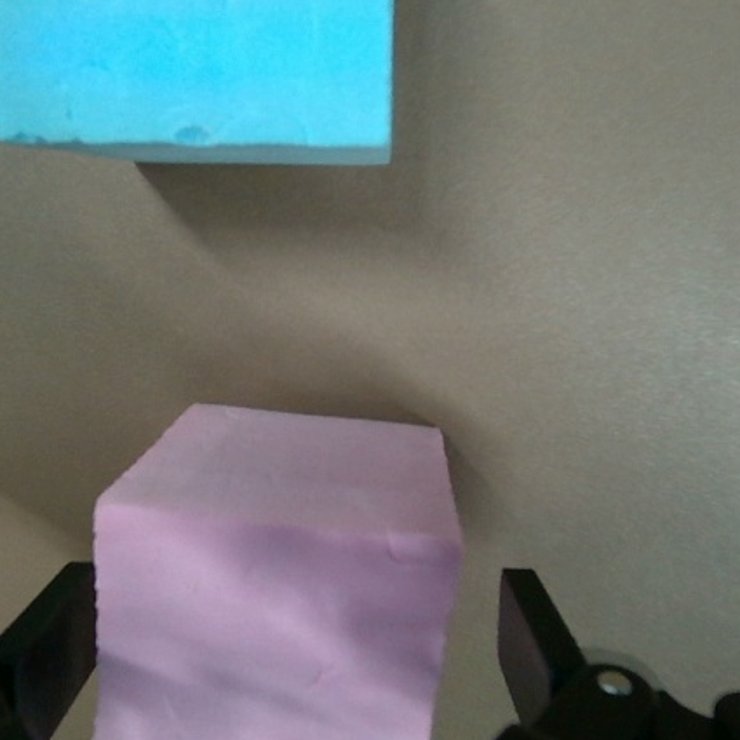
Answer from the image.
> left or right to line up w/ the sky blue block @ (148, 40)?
left
